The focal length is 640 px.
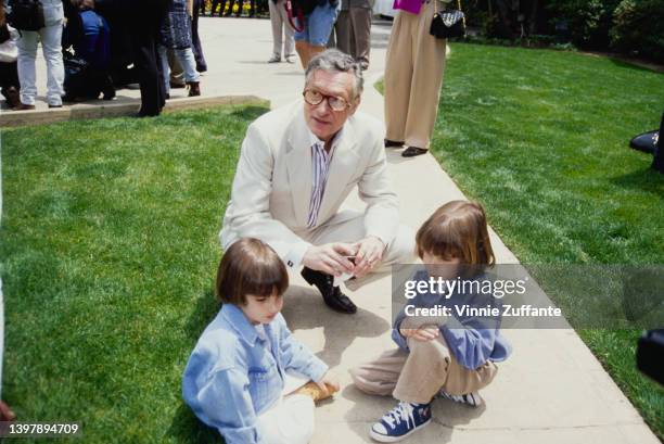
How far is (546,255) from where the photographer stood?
3.89 metres

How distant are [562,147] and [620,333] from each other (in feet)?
11.9

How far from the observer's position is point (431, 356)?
2312 millimetres

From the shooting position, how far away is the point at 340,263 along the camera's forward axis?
2623 millimetres

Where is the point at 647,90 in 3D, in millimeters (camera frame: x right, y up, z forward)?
(5311, 2212, 10836)

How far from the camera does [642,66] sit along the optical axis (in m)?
15.0

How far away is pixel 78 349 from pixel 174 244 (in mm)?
1161

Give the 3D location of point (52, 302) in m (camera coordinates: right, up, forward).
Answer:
(-1.33, -0.38, 3.06)

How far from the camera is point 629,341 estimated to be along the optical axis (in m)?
3.04

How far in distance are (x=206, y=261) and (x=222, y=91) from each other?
4932 millimetres

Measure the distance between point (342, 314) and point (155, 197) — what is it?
1911 mm

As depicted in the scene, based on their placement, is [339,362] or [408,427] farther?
[339,362]

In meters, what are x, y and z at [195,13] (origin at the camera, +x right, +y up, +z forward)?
(-1.84, 2.81, 8.68)

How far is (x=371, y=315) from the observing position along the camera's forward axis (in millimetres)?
3223

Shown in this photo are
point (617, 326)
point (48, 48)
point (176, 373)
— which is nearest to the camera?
point (176, 373)

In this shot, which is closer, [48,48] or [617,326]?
[617,326]

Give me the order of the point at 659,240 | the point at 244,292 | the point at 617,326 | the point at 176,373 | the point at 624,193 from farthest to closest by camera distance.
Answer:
the point at 624,193
the point at 659,240
the point at 617,326
the point at 176,373
the point at 244,292

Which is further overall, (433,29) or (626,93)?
(626,93)

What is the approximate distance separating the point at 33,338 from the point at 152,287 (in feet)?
2.24

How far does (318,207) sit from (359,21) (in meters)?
6.15

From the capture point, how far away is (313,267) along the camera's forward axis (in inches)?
106

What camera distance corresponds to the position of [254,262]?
86.9 inches

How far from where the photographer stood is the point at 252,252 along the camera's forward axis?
224cm
